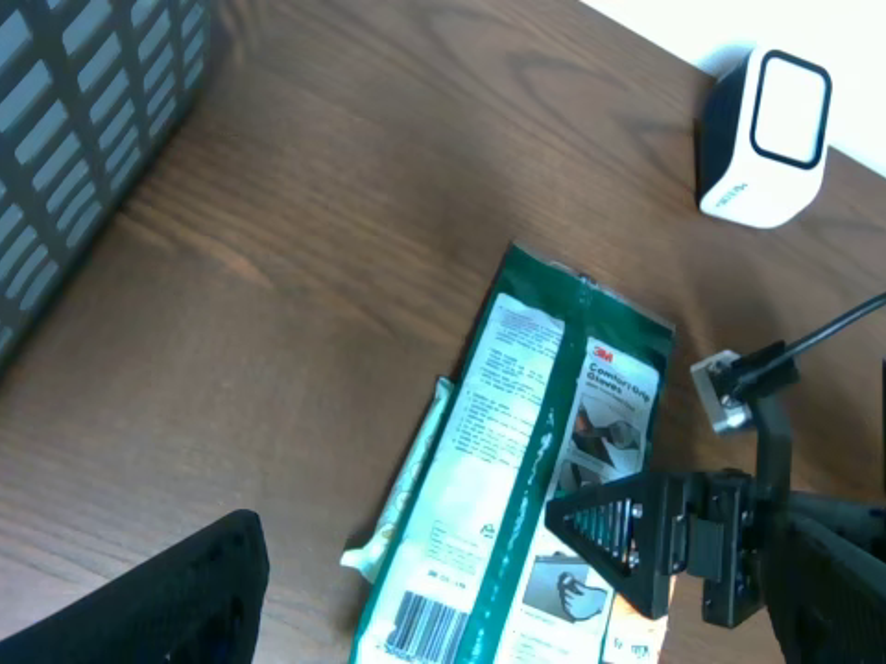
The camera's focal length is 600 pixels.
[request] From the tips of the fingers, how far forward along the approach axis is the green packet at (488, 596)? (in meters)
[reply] 0.156 m.
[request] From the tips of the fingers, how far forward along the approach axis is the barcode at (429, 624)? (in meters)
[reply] 0.140 m.
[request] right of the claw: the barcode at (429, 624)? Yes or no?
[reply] No.
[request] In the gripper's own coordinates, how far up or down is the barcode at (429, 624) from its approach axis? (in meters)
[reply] Down by 0.199 m.
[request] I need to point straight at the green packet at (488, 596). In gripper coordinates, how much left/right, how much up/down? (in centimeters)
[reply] Left by 1.2 cm, down by 19.7 cm.
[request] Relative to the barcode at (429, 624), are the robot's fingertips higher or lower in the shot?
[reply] Higher.
